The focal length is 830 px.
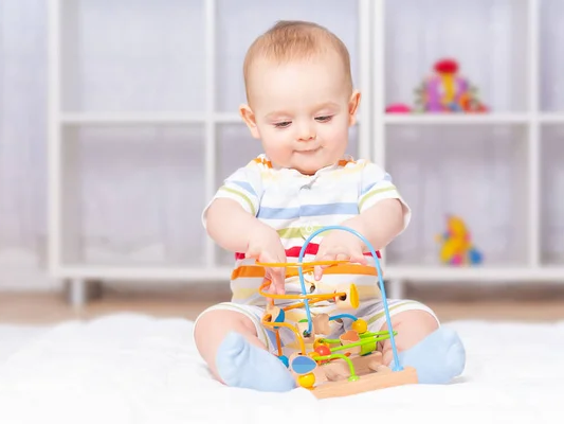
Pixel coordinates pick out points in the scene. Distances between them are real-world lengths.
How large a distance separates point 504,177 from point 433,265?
1.46 ft

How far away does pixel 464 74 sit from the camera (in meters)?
2.52

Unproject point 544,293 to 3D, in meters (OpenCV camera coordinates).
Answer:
(0.77, 0.24, 2.44)

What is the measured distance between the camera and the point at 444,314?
6.67 ft

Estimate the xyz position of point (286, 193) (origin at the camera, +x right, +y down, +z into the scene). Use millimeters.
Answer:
(6, -26, 1161)

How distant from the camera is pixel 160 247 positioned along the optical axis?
256 centimetres

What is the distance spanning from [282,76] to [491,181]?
5.22 feet

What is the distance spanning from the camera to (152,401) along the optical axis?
34.8 inches

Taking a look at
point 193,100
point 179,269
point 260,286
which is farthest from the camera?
point 193,100

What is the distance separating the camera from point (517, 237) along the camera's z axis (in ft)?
7.79

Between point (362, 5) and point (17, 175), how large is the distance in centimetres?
114

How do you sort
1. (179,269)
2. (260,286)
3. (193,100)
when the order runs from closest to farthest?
(260,286)
(179,269)
(193,100)

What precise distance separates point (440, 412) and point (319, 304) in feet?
1.02

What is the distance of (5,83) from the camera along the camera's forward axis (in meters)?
2.52

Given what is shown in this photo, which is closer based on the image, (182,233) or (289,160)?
(289,160)

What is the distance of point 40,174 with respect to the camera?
2.52 meters

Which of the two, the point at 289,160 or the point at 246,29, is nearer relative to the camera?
the point at 289,160

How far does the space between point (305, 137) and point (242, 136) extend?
1454 millimetres

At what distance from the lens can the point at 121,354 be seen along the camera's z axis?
117 cm

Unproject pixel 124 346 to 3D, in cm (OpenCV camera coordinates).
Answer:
(-24, 20, 125)

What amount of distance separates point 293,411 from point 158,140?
185 centimetres

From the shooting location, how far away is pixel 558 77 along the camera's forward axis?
8.29ft

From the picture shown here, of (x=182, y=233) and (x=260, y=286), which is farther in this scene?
(x=182, y=233)
